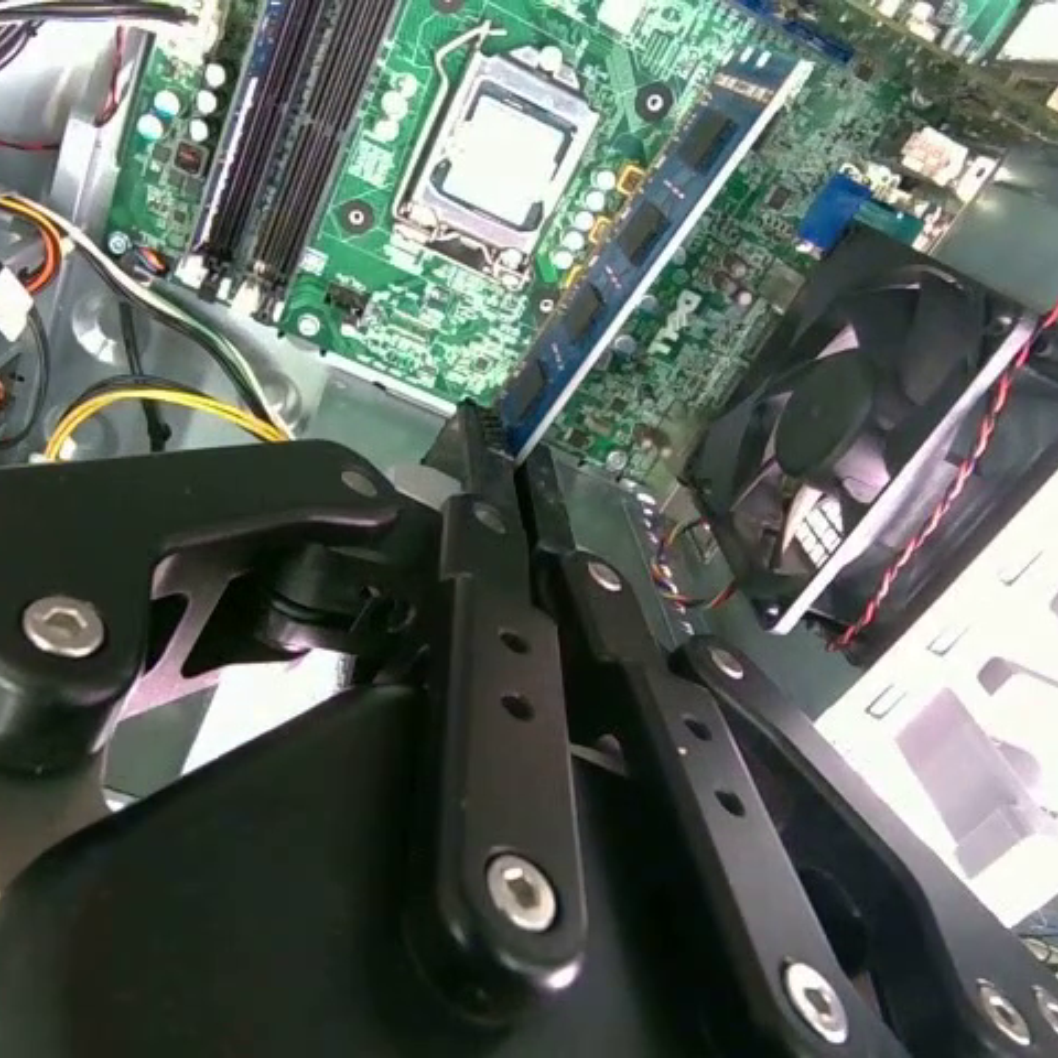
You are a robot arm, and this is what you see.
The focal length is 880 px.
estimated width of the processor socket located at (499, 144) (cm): 4.8
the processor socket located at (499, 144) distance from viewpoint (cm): 28.6
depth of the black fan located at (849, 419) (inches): 8.7
